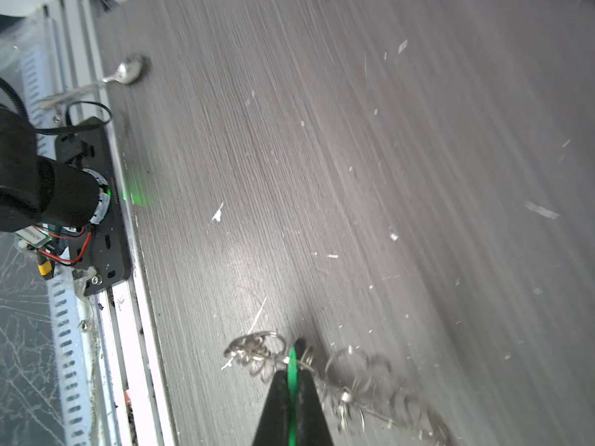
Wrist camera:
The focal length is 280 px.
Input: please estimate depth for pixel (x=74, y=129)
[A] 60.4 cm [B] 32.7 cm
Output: B
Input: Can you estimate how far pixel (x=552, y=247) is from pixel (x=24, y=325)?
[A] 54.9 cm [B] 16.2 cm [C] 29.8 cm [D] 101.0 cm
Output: A
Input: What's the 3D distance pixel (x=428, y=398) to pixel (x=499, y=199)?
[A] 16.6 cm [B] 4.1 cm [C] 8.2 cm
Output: A
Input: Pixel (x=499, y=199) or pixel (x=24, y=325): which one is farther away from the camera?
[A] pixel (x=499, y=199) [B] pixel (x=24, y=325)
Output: B
